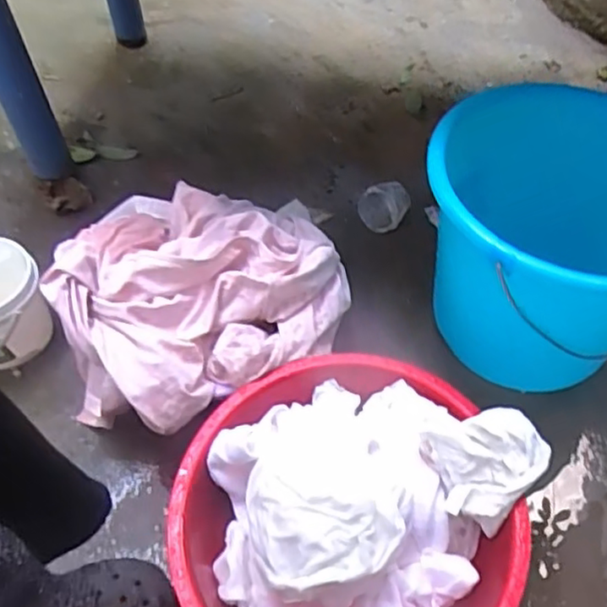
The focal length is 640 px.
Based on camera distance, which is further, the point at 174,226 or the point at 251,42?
the point at 251,42

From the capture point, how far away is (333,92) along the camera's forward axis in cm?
121.3

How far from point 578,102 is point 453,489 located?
483 millimetres

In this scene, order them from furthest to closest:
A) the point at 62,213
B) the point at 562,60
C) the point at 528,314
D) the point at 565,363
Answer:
the point at 562,60 > the point at 62,213 > the point at 565,363 > the point at 528,314

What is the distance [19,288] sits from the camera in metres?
0.76

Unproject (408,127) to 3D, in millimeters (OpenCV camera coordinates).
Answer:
(200, -327, 1140)

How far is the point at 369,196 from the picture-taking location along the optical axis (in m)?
0.98

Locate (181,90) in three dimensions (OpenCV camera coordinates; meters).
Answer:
(-0.211, -0.392, 1.178)

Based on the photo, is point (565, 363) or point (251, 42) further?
point (251, 42)

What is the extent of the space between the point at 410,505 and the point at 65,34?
1.16 metres

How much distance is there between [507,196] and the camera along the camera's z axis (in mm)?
807

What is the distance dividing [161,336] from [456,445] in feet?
1.06

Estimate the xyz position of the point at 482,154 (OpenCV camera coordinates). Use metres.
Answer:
(0.232, -0.193, 0.784)

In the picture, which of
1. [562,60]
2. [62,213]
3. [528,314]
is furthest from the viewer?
[562,60]

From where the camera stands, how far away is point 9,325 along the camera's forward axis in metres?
0.78

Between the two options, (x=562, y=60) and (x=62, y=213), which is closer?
(x=62, y=213)

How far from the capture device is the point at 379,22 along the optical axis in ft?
4.46

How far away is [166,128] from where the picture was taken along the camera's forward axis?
1.13 meters

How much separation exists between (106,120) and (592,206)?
790 mm

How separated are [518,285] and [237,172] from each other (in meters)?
0.59

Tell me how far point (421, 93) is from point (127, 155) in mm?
554

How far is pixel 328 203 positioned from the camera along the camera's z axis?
1008mm

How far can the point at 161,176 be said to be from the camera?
1.07 m
